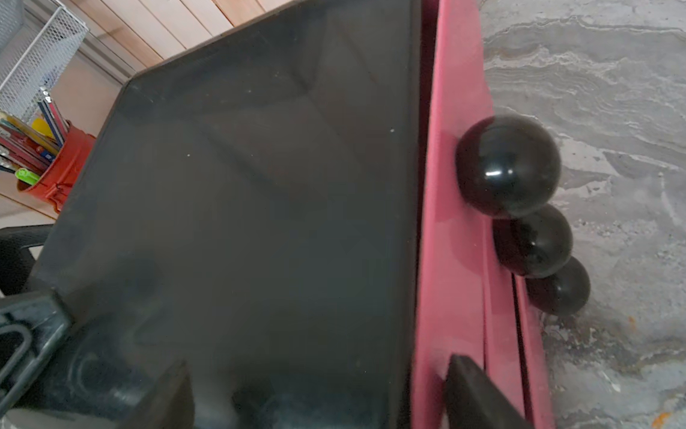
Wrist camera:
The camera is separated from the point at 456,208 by thirteen centimetres.
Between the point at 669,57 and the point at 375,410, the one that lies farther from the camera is the point at 669,57.
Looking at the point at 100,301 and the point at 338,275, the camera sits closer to the point at 338,275.
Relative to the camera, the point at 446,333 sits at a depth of eleven centimetres.
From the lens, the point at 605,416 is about twenty-two centimetres away.
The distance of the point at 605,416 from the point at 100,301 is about twenty-four centimetres.
